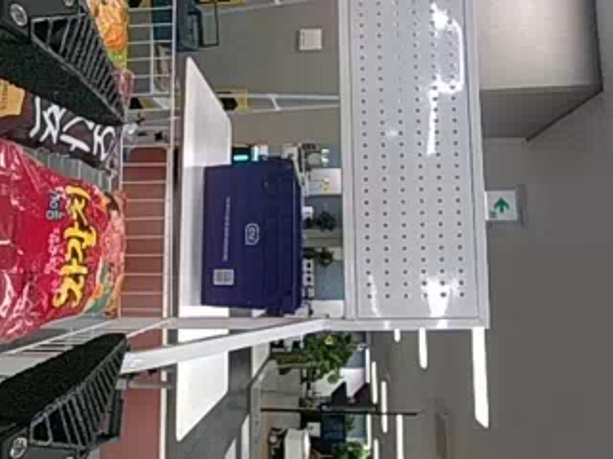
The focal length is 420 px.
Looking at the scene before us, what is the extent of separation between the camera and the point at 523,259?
3045mm

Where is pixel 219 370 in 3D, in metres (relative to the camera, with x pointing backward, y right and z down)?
(-1.636, -0.348, 0.558)

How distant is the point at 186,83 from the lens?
4.426 feet

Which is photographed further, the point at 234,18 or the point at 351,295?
the point at 234,18

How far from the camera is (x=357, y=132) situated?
58.2cm

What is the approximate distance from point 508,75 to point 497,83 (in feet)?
0.24

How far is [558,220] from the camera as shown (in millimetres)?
2635

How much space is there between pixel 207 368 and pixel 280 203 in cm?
66.3

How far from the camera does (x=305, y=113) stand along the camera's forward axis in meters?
2.42

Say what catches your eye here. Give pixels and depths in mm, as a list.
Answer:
- red bag (50, 245): 383 mm

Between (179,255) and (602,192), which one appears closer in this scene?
(179,255)

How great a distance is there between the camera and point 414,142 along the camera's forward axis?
0.58 metres

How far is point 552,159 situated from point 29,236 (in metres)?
2.99

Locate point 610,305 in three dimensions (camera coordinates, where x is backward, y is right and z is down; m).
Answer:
(-2.183, 1.554, 0.388)

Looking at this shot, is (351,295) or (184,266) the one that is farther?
(184,266)

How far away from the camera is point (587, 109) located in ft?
7.68

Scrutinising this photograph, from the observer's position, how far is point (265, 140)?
269.9cm

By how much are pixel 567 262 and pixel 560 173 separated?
55.5 cm
